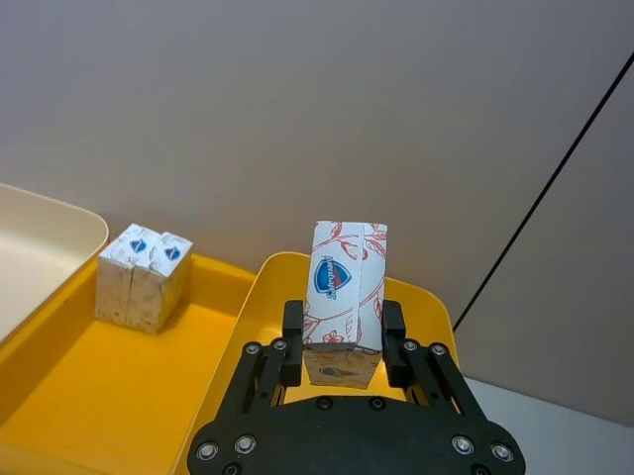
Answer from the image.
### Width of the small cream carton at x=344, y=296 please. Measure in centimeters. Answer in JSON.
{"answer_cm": 3.1}

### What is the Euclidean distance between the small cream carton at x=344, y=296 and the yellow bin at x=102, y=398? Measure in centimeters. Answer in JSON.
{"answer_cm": 32.7}

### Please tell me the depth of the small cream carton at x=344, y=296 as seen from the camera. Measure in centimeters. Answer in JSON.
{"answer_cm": 16.0}

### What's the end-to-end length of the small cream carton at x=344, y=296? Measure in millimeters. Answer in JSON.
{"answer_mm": 77}

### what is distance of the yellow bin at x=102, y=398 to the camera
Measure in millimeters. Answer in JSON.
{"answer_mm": 368}

